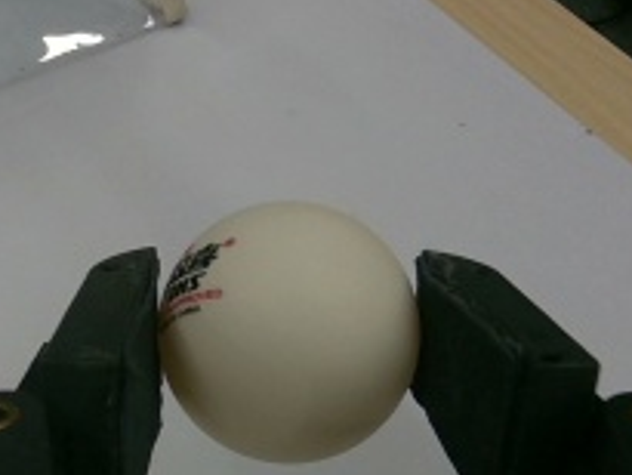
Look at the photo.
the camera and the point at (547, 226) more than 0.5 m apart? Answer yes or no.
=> No
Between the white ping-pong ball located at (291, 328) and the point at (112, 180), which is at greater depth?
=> The point at (112, 180)
